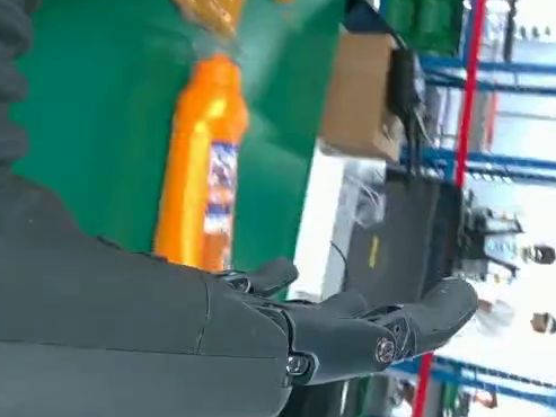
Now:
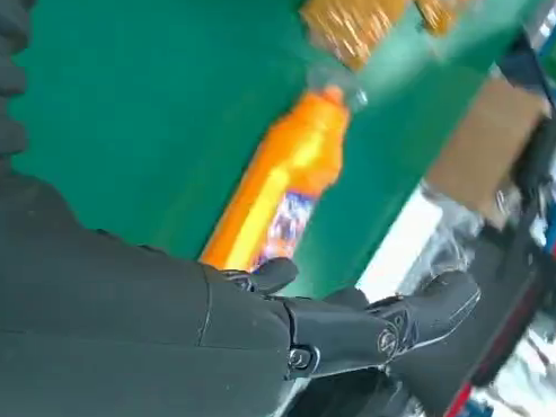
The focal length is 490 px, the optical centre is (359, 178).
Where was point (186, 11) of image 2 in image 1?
[79, 1]
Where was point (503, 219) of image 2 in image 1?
[396, 152]
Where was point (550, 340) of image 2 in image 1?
[483, 279]
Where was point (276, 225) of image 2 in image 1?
[213, 174]
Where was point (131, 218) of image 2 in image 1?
[87, 197]
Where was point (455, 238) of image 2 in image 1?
[365, 185]
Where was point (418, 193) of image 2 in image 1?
[319, 151]
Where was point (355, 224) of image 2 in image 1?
[276, 188]
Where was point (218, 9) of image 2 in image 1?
out of view
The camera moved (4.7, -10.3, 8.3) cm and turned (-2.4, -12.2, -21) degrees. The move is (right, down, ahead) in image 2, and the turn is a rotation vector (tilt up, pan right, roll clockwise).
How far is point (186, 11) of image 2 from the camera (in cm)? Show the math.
Match in image 1: (79, 1)
Lens distortion: small
Without the rotation = (79, 1) rotated by (2.4, 12.2, 21) degrees = (276, -73)
Shift in x = 276 − 186 = 90 px
Pixels from centre = 276 − 359 = -83 px
Depth = (focal length × move right − pixels from centre × move ahead) / shift = (490 × 4.7 − (-83) × 8.3) / 90 = (2303 − (-688.9)) / 90 = 2991.9 / 90 = 33.2 cm
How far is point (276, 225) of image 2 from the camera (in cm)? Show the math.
Match in image 1: (213, 174)
Lens distortion: small
Without the rotation = (213, 174) rotated by (2.4, 12.2, 21) degrees = (333, 123)
Shift in y = 123 − 225 = -102 px
Pixels from centre = 123 − 178 = -55 px
Depth = (focal length × move down − pixels from centre × move ahead) / shift = (490 × (-10.3) − (-55) × 8.3) / (-102) = (-5047 − (-456.5)) / (-102) = -4590.5 / (-102) = 45.0 cm
